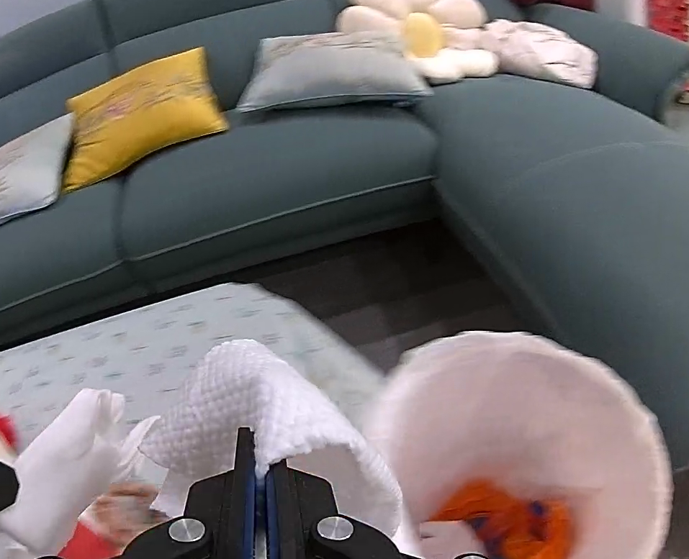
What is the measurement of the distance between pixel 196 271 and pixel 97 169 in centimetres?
37.7

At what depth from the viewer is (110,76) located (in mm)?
1139

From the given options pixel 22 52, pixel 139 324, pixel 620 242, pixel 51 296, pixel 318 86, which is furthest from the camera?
pixel 22 52

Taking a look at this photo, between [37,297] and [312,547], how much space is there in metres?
0.966

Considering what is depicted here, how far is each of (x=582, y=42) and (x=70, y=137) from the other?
1.606 m

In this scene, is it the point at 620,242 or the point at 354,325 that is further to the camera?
the point at 354,325

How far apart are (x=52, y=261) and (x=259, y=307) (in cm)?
60.8

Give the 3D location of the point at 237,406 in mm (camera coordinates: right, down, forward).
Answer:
(-31, 37, 124)

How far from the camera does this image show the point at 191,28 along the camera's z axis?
3.856 ft

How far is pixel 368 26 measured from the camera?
1187 mm

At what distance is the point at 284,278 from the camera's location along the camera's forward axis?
1193mm

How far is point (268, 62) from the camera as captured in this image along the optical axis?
105.9 cm

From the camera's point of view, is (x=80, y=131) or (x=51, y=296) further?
(x=80, y=131)

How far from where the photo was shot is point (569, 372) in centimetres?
35.1

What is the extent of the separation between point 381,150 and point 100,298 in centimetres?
67.8

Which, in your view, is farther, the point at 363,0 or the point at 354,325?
the point at 363,0

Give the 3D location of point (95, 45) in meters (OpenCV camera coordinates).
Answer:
(-0.742, -0.783, 1.126)

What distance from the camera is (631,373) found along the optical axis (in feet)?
1.523

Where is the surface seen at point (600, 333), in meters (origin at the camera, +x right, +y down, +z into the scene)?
(0.342, 0.059, 0.517)

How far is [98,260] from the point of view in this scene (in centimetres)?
81.6

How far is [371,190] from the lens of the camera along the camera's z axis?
3.022 feet

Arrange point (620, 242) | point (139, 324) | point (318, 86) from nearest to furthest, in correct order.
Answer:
point (139, 324), point (620, 242), point (318, 86)

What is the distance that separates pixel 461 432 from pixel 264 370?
346 mm
